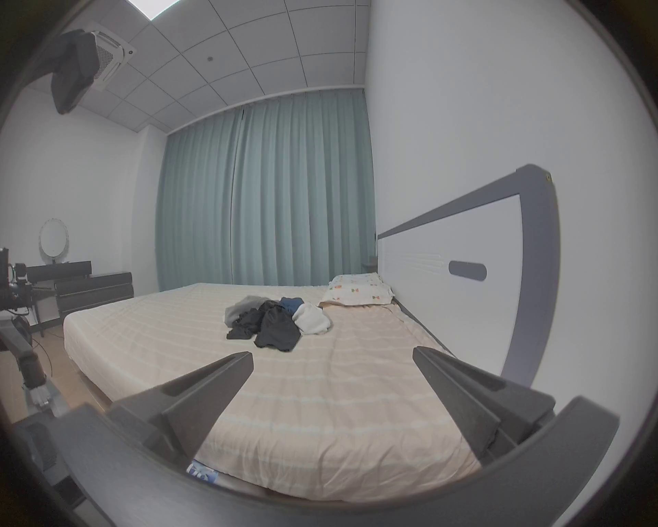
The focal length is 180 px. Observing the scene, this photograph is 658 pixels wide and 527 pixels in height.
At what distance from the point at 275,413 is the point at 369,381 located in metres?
0.233

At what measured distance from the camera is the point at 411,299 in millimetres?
756

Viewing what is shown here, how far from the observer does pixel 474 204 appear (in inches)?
12.94

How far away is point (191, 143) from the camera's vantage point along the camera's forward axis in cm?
199.7

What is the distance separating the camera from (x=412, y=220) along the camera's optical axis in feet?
2.463

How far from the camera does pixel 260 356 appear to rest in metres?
0.504

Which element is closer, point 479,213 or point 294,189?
point 479,213

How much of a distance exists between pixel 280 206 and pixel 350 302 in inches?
57.87

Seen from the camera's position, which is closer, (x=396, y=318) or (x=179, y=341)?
(x=179, y=341)

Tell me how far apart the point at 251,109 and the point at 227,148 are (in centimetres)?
66.6

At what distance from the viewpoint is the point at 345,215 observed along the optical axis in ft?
6.305

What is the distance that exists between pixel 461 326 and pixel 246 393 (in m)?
0.558

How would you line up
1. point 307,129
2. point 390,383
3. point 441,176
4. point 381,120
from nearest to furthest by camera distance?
point 390,383 → point 441,176 → point 381,120 → point 307,129

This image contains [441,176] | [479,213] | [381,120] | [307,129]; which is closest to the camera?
[479,213]

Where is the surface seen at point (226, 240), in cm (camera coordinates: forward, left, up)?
(202.7, 127.8, 29.5)

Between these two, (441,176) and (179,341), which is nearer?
(441,176)

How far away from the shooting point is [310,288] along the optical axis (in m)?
1.534

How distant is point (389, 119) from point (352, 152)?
98.5 centimetres

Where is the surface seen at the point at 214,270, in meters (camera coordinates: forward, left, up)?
(2.073, 1.494, -0.090)

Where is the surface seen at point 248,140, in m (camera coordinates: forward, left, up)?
(1.920, 1.054, 1.620)

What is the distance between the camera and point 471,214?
34.5 cm

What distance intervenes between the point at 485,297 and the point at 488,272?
5.5cm

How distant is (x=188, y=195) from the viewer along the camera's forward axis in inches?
80.54
